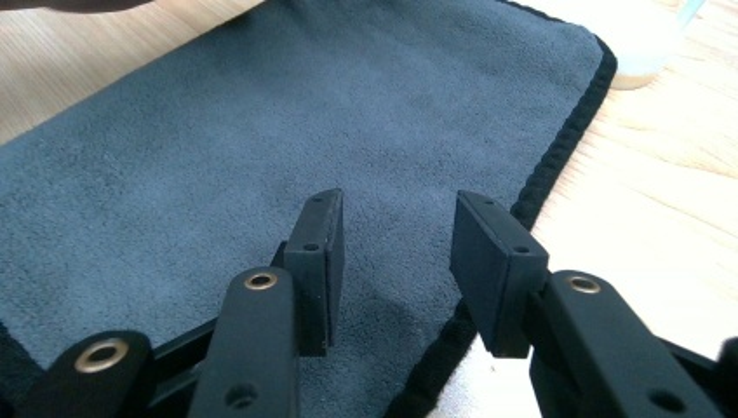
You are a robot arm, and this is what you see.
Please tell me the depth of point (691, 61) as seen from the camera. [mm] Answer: approx. 250 mm
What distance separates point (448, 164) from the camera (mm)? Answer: approx. 177 mm
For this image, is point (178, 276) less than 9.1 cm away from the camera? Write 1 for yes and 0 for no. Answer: 0
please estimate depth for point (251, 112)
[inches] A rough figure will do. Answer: approx. 8 in
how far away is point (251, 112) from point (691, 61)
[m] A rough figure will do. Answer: approx. 0.29 m
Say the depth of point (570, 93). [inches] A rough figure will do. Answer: approx. 8 in
